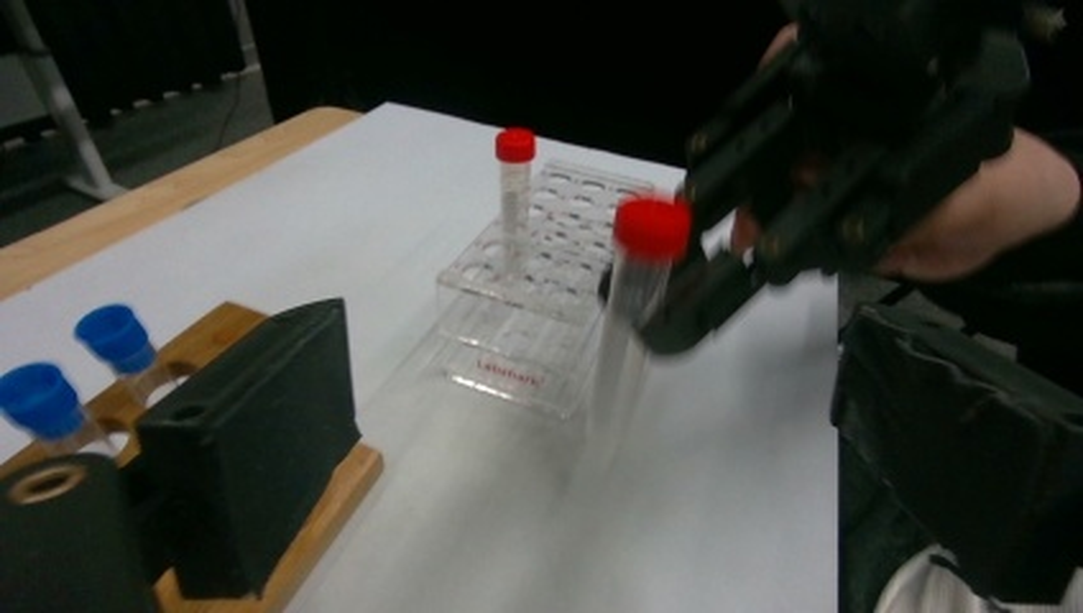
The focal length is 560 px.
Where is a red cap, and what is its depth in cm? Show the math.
Pixel: (652, 223)
Endpoints: (614, 228), (688, 228)
Span in the image = 688 - 614 = 74 px
True span: about 2.0 cm
Depth = focal length * true span / span in the image = 560 * 2.0 / 74 = 15.1 cm
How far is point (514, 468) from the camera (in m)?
0.281
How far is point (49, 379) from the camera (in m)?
0.152
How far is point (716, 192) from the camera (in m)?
0.194
